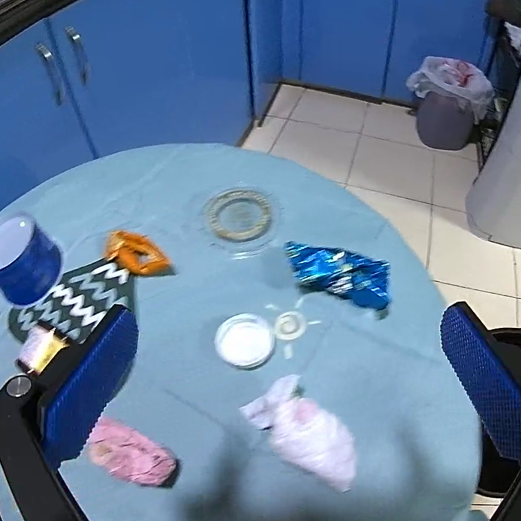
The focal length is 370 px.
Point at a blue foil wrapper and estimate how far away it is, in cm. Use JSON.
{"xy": [341, 273], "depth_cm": 27.9}
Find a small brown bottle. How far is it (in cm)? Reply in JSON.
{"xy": [41, 348], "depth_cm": 20.8}
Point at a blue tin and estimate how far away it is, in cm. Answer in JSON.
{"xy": [20, 258], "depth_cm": 25.2}
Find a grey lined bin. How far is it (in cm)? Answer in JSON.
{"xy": [449, 102], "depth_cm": 119.9}
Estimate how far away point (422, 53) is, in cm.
131.8
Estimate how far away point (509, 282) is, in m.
0.955
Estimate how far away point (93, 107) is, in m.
0.576
